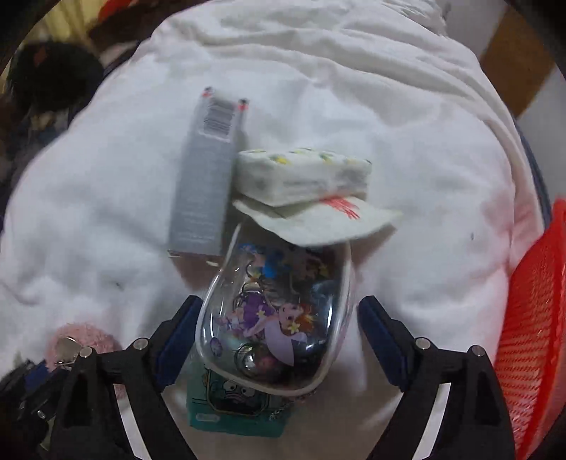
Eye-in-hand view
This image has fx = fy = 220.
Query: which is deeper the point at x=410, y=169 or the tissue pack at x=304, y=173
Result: the point at x=410, y=169
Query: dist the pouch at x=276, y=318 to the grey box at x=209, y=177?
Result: ~7.4 cm
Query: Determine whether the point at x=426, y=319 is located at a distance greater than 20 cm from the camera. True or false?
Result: false
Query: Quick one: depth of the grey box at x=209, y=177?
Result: ~9.8 cm
